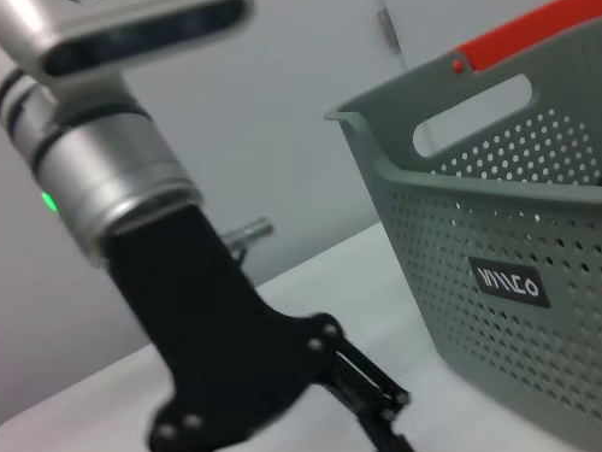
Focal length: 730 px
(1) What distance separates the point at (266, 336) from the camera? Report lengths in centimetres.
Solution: 30.7 cm
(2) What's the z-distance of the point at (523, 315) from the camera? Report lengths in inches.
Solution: 14.2 in
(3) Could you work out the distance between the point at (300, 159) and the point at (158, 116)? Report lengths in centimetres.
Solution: 17.0 cm
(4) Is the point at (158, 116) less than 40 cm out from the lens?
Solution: no
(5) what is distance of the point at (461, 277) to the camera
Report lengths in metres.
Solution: 0.401 m
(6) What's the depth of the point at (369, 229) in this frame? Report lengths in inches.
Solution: 33.1 in
